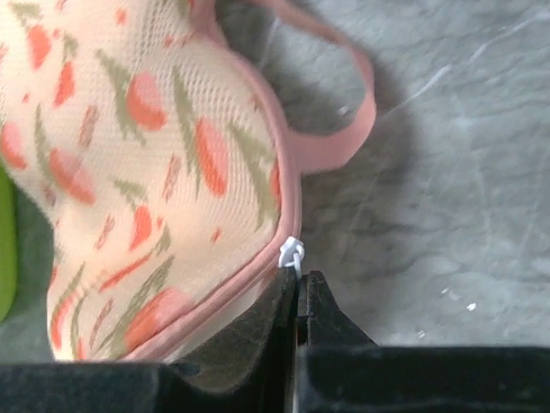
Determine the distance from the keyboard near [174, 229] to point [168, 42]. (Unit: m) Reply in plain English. I can't spot any keyboard.
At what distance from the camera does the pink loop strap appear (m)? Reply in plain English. The image puts the pink loop strap at a depth of 0.207 m.
